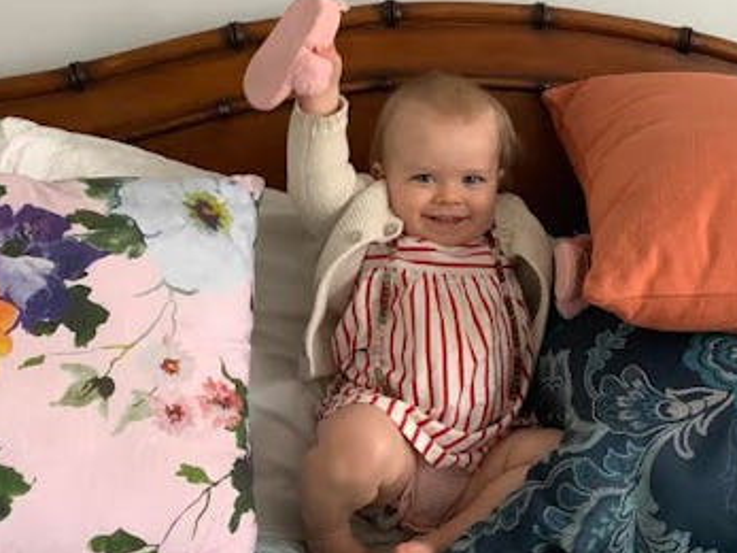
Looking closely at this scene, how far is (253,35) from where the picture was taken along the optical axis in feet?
5.05

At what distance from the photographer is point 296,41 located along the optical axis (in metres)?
1.25

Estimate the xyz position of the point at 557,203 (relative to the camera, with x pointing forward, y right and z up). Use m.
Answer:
(1.51, 0.26, 0.10)

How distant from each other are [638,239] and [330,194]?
15.8 inches

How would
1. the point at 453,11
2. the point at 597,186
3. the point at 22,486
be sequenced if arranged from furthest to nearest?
the point at 453,11
the point at 597,186
the point at 22,486

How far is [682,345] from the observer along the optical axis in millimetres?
1087

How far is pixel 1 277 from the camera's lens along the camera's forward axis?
3.48 feet

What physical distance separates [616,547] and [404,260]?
450 millimetres

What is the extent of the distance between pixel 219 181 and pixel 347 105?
0.24 metres

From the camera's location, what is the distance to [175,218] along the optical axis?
114 cm

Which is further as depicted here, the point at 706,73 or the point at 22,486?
the point at 706,73

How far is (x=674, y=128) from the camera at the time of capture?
1.20 meters

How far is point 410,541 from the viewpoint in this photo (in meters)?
1.15

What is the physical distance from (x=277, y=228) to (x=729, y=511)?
2.23ft

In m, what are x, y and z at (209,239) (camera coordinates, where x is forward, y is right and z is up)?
(1.14, -0.16, 0.04)

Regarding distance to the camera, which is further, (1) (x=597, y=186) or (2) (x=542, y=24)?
(2) (x=542, y=24)

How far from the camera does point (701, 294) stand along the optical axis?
1045 millimetres

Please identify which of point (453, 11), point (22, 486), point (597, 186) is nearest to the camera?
point (22, 486)

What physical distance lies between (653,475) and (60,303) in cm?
57

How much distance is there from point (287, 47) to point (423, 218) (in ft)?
0.84

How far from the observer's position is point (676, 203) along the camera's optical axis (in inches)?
43.2

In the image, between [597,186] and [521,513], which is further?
[597,186]

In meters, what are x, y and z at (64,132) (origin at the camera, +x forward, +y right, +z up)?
(1.42, -0.38, 0.18)
